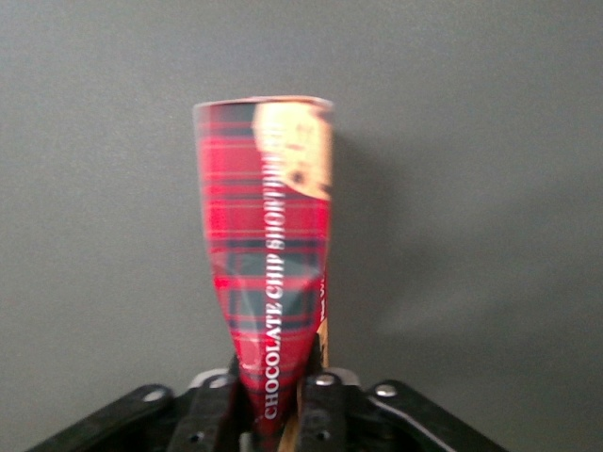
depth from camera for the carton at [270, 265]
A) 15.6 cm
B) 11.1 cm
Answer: B
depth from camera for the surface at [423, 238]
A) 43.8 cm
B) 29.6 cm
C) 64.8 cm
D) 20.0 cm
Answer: D
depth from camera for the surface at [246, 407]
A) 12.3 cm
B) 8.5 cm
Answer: A
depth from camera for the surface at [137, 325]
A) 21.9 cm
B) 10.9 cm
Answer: A
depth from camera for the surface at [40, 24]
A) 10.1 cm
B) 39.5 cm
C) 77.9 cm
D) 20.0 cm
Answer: D
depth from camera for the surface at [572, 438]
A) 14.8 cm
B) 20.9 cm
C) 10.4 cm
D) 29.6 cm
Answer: B
